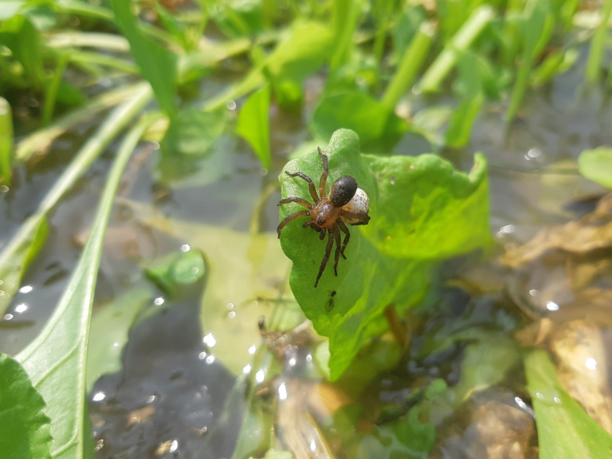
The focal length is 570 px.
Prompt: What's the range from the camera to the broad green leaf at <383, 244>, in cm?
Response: 8.9cm

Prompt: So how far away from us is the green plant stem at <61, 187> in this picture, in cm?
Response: 12.3cm

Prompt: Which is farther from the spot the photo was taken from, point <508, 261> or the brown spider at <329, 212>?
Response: Point <508, 261>

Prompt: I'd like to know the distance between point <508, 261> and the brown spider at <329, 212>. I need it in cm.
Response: 4.4cm

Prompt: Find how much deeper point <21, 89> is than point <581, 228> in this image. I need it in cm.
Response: 3.0cm

